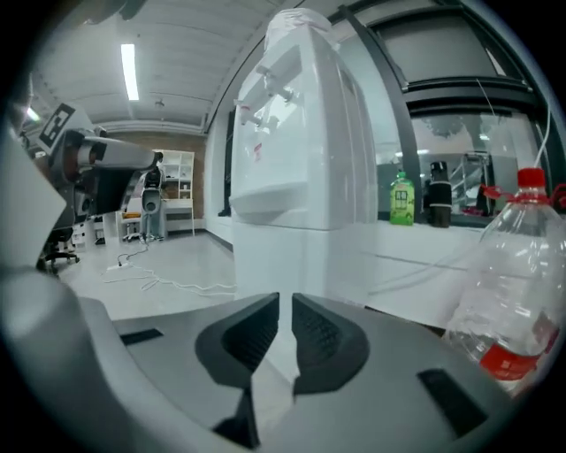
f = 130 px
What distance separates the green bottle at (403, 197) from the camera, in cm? The green bottle at (403, 197) has a depth from the camera of 40.1cm.
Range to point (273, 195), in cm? From the lens, point (273, 195) is about 17.1cm away.
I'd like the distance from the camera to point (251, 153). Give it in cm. From the lens, point (251, 153) is about 30.8cm away.
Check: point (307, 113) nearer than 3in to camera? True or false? false
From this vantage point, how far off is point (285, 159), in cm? Along the camera's viewing axis, point (285, 159) is 21.4cm out.
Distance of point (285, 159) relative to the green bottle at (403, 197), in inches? As the crow flies, the green bottle at (403, 197) to point (285, 159) is 19.0in.
